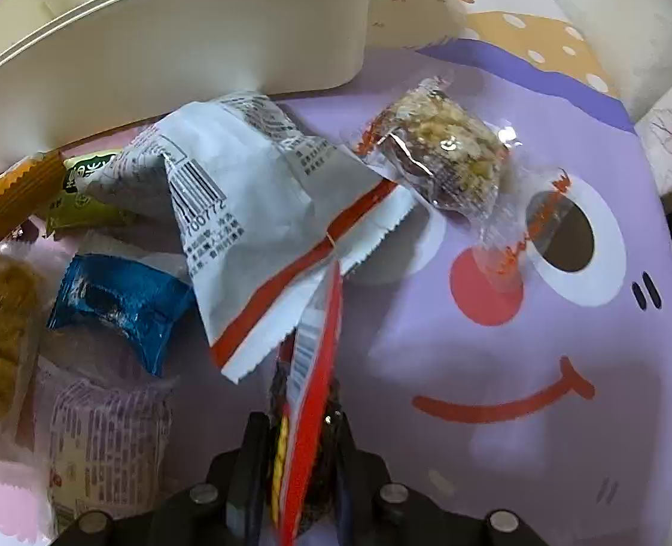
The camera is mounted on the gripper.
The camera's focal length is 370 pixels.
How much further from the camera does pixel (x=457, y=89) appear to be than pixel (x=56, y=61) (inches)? 2.5
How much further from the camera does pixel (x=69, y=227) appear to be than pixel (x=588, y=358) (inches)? 0.8
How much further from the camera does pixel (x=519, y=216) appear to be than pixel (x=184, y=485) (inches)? 1.2
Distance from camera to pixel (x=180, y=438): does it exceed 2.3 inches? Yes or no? Yes
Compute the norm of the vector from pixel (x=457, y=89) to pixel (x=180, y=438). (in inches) 8.3
